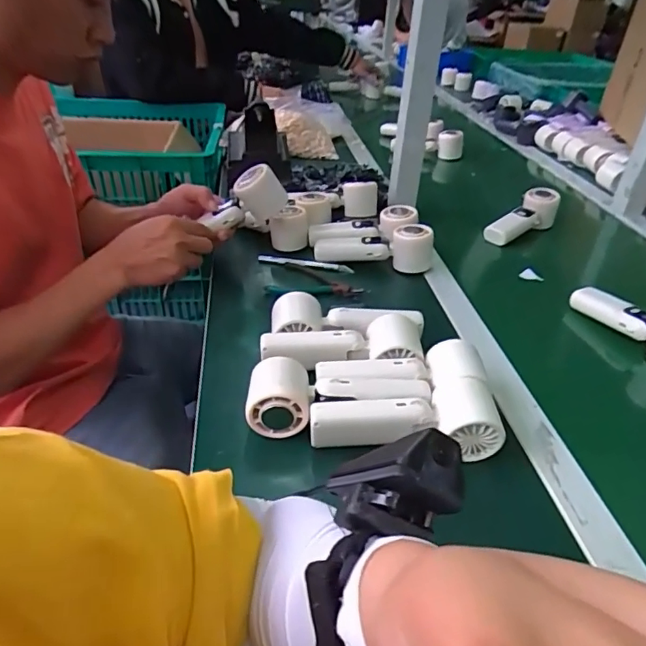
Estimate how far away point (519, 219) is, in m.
0.864
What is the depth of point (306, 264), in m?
0.741
